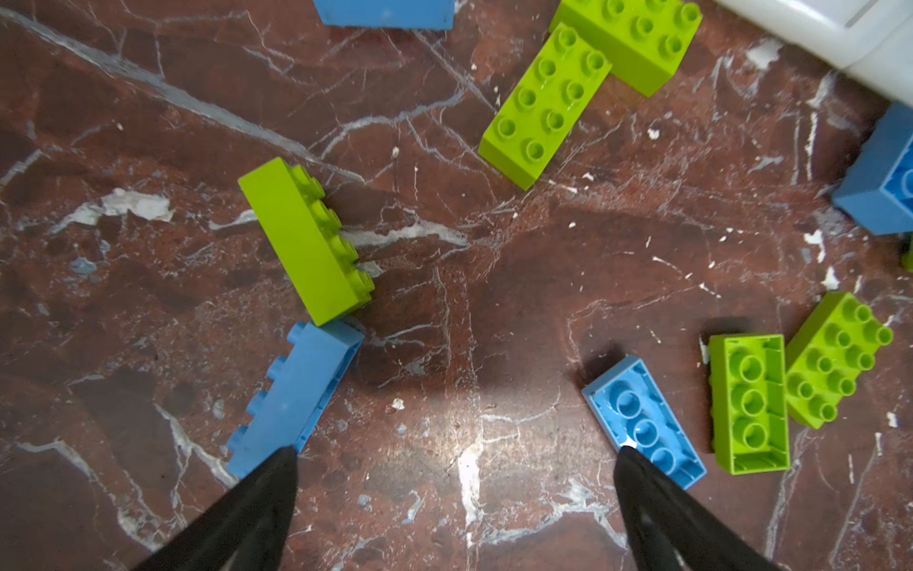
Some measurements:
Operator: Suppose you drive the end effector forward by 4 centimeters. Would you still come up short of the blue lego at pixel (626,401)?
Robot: Yes
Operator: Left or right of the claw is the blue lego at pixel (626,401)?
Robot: Right
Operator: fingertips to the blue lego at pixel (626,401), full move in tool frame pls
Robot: Right by 8.7 centimeters, then down by 3.3 centimeters, then forward by 5.6 centimeters
